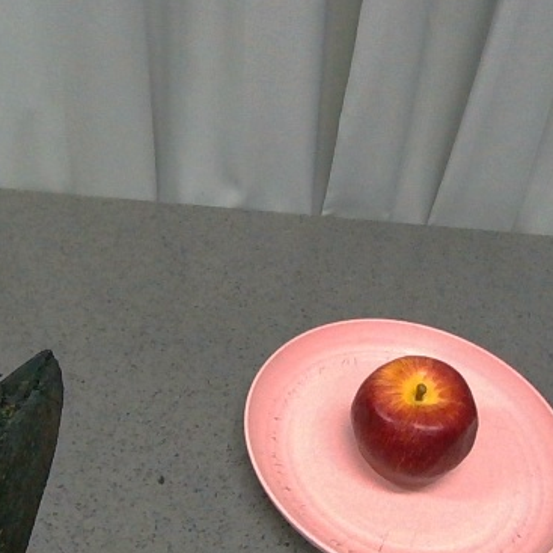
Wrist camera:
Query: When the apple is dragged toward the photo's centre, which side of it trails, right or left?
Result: Right.
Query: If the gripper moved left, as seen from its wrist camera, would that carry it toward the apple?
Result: No.
